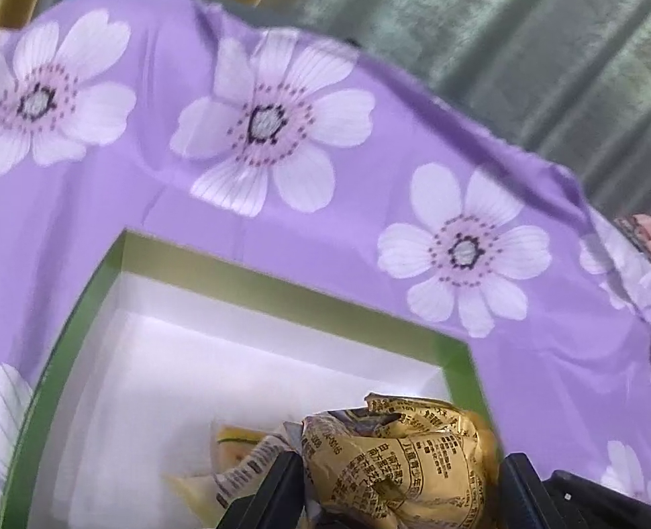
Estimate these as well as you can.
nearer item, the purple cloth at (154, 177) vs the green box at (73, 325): the green box
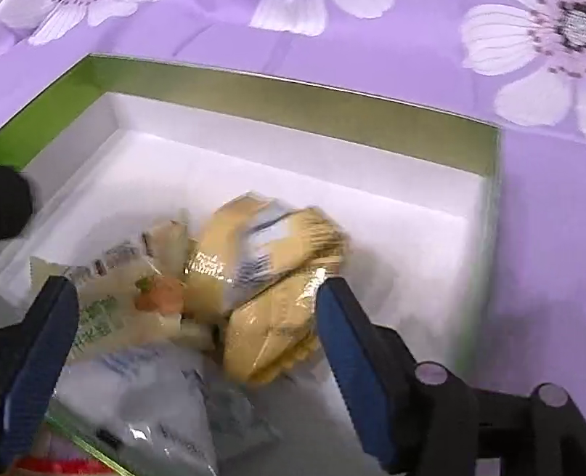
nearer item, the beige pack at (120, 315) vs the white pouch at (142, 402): the white pouch
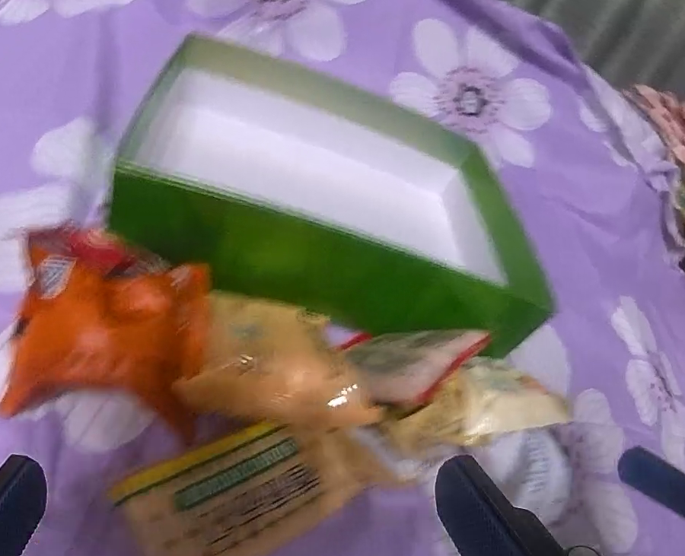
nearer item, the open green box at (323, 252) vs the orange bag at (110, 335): the orange bag
